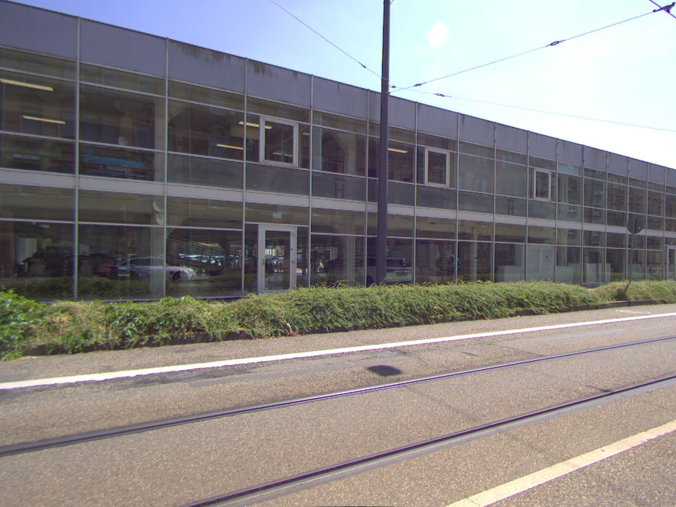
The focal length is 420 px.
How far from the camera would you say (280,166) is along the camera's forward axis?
526 inches

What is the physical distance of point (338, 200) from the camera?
14253 mm

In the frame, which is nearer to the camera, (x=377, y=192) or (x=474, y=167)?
(x=377, y=192)

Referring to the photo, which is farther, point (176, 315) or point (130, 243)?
point (130, 243)

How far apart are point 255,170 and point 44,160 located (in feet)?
17.5

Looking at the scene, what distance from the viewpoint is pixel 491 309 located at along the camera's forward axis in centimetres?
1062

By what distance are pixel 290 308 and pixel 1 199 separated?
340 inches

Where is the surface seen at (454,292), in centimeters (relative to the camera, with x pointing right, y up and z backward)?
(305, -97, -1066)

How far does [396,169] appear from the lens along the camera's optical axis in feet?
68.6

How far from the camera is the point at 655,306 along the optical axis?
41.9 ft

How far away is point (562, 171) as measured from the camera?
66.2ft

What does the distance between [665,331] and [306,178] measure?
33.7 ft

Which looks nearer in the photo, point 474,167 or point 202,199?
point 202,199

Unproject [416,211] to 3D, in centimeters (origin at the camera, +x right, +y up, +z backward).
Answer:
(303, 153, -1582)

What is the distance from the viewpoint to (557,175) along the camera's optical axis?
21817 millimetres

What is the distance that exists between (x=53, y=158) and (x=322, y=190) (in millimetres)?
7435

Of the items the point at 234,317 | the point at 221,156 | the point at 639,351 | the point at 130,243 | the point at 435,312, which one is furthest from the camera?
the point at 221,156

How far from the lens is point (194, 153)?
1208cm

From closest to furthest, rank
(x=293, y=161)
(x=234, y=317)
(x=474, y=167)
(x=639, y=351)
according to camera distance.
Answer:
(x=639, y=351) < (x=234, y=317) < (x=293, y=161) < (x=474, y=167)

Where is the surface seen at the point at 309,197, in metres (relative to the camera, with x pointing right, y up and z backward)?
(-0.93, 1.75, -13.75)

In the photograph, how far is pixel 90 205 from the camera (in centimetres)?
1200

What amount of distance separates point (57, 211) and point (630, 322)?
1729 centimetres

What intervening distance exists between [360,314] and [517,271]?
13.0 metres
